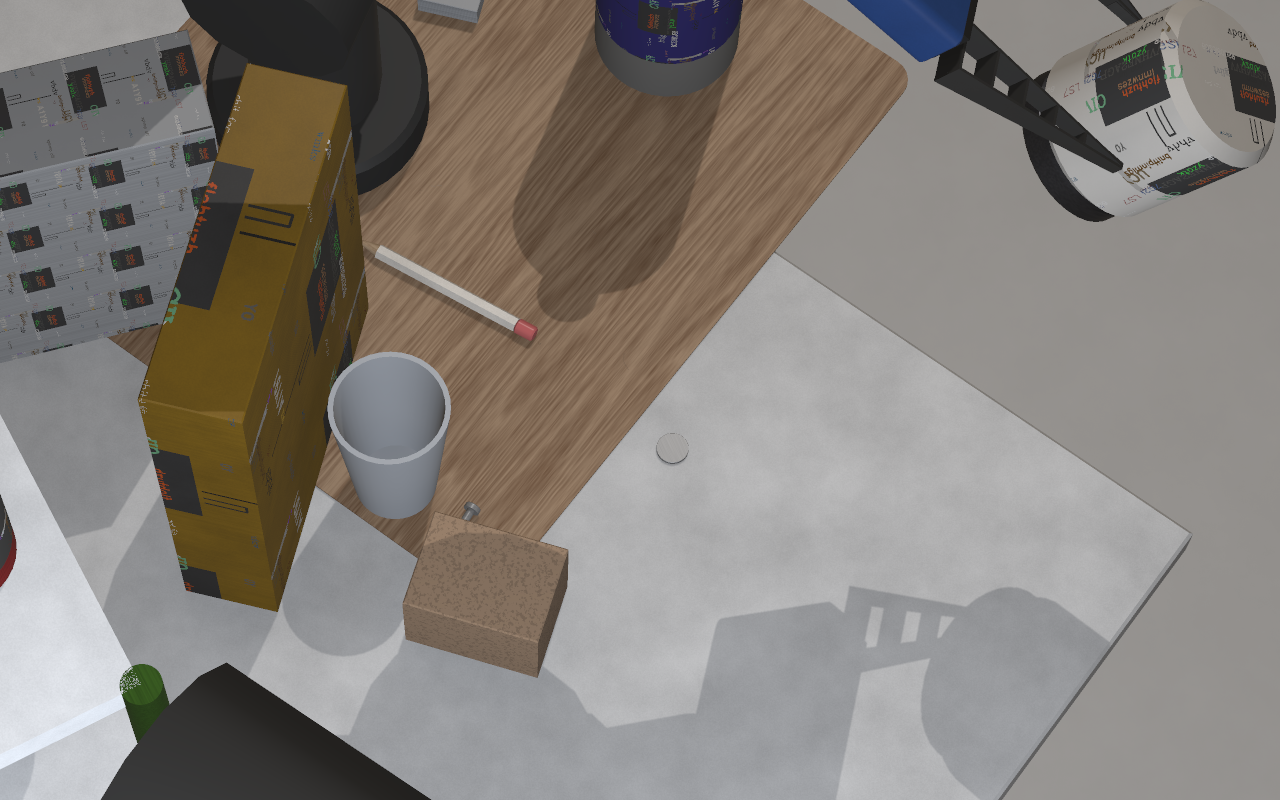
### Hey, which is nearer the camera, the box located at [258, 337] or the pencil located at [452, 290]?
The box.

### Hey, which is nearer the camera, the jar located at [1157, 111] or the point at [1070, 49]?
The jar located at [1157, 111].

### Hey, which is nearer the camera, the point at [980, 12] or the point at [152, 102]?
The point at [152, 102].

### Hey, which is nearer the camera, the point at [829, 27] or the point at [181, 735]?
The point at [181, 735].

